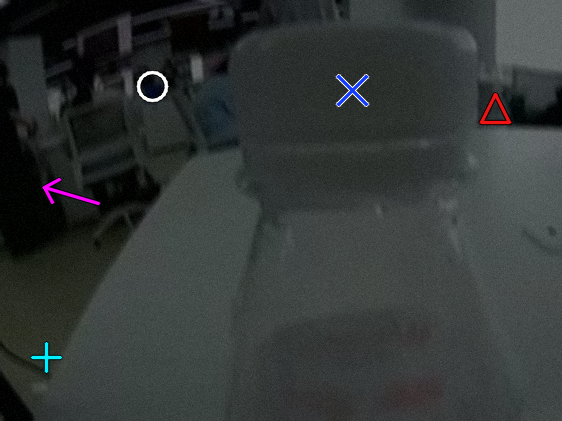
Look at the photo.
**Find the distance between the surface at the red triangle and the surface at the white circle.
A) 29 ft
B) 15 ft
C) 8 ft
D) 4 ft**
B) 15 ft

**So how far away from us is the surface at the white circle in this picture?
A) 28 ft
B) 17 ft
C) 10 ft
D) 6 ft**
B) 17 ft

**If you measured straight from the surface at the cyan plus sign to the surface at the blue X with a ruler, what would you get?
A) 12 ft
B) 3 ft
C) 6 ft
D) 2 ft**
C) 6 ft

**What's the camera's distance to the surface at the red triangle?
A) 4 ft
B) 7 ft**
B) 7 ft

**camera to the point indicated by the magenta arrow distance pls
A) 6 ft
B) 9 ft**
B) 9 ft

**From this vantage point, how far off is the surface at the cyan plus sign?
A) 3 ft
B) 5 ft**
B) 5 ft

